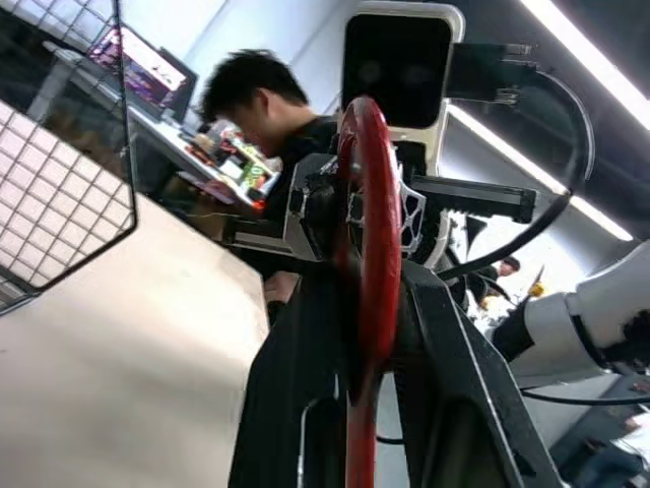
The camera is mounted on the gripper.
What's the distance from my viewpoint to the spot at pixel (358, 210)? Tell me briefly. About 3.3 in.
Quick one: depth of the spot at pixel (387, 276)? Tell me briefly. Maybe 2.6 in.
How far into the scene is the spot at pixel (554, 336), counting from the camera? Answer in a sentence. The camera is 10.6 in from the spot at pixel (554, 336).
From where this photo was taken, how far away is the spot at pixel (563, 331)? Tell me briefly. Close to 10.4 in.
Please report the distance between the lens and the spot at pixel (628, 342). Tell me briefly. 9.4 in or so.
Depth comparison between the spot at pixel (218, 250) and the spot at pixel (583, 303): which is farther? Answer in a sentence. It would be the spot at pixel (218, 250).
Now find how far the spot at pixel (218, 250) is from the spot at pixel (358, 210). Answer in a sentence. The distance is about 21.3 in.
